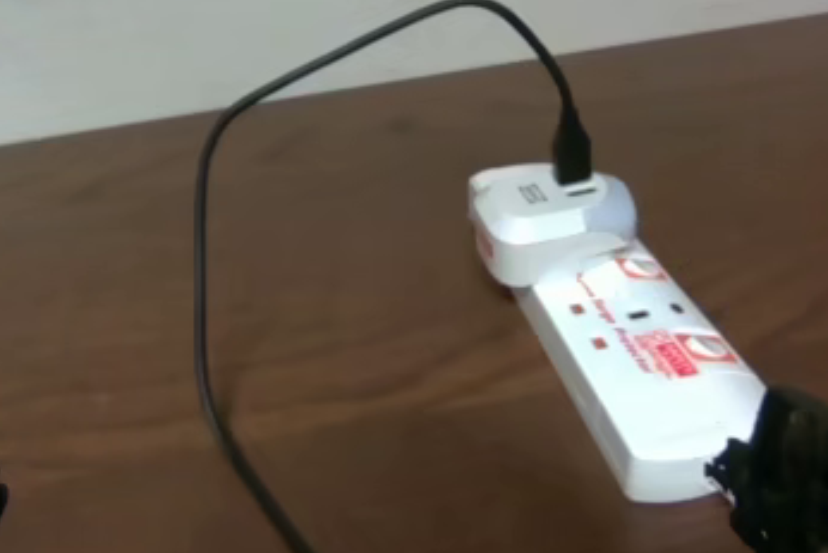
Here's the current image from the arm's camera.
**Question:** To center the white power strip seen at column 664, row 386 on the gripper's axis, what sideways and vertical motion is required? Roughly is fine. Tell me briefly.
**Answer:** Move 12 centimeters right and 12 centimeters down.

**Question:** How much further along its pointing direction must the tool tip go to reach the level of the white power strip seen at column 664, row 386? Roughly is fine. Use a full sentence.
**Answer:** Along the tool axis, the white power strip seen at column 664, row 386 sits beyond the tool tip by 16 centimeters.

